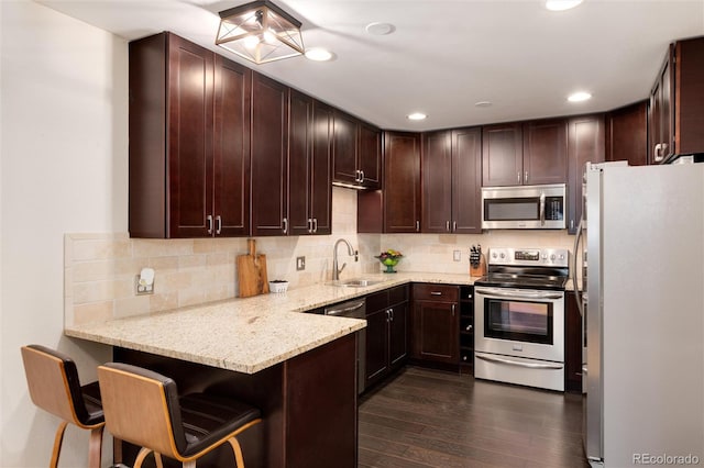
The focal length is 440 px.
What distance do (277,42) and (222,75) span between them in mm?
504

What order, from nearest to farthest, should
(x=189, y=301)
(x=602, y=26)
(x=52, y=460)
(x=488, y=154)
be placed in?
(x=52, y=460)
(x=602, y=26)
(x=189, y=301)
(x=488, y=154)

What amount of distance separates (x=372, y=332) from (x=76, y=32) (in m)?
2.84

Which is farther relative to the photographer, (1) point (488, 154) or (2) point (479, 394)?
(1) point (488, 154)

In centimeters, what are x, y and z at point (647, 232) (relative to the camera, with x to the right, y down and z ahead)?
(155, -1, 229)

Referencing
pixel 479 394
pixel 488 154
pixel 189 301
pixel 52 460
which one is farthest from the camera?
pixel 488 154

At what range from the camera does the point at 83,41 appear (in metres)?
2.22

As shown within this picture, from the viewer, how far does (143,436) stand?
1.49m

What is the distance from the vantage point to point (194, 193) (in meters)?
2.42

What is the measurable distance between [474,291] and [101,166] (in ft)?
10.4

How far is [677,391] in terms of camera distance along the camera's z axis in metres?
2.24

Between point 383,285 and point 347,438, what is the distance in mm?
1761

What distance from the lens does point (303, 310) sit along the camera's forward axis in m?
2.75

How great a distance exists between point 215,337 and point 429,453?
5.27ft

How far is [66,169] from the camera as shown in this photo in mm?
2166

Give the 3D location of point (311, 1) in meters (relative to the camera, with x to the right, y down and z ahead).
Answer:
(-0.18, -1.06, 2.00)

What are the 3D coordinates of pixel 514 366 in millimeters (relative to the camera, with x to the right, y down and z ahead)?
(1450, 1184, 3906)

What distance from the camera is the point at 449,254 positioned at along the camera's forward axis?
16.0 ft

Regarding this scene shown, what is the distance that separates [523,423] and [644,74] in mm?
2546

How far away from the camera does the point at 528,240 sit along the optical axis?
4.47 metres

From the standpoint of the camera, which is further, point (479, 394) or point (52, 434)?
point (479, 394)

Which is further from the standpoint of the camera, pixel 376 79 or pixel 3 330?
pixel 376 79

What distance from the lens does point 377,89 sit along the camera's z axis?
327cm
